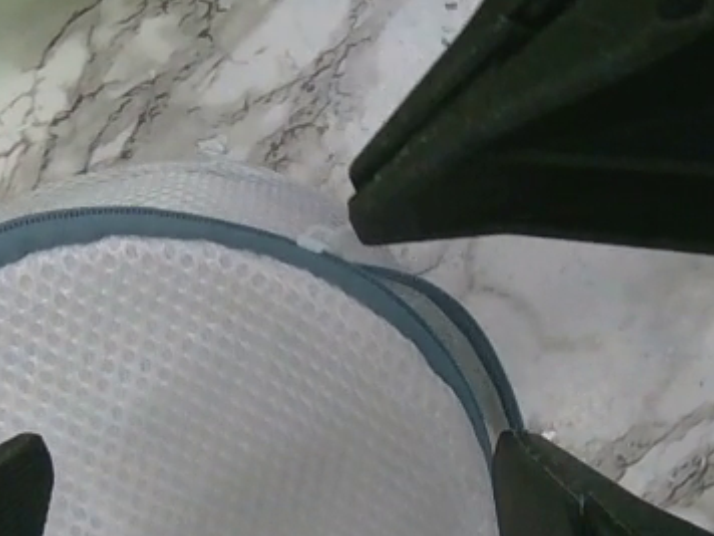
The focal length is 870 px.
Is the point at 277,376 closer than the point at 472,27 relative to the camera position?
No

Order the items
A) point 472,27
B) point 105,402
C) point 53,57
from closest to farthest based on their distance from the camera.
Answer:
1. point 472,27
2. point 105,402
3. point 53,57

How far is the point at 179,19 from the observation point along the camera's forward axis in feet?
1.09

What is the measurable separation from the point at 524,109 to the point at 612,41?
0.02m

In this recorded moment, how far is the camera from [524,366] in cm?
33.0

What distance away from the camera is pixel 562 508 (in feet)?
0.36

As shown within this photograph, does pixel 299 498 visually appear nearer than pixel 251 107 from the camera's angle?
Yes

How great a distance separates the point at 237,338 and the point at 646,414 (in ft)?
0.70

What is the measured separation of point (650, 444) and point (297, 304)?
0.685ft

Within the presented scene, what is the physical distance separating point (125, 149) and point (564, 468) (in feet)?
0.80

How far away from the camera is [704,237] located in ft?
0.50

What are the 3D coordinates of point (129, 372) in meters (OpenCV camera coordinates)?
(-0.046, 0.021, 0.172)

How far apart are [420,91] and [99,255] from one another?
0.228ft

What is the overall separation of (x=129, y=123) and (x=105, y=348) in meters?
0.17

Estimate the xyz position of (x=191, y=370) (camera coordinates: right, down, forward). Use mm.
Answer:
(-34, 21, 174)

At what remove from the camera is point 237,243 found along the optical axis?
0.568ft

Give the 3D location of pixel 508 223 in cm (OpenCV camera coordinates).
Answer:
(2.7, -0.8, 16.2)

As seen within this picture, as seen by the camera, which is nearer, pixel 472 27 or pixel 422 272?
pixel 472 27

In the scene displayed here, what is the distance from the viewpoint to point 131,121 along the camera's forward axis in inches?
12.78

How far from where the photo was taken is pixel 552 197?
157 millimetres

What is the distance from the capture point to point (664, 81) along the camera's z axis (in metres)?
0.13

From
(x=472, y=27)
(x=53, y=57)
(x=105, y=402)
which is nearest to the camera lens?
(x=472, y=27)

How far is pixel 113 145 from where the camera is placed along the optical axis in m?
0.32
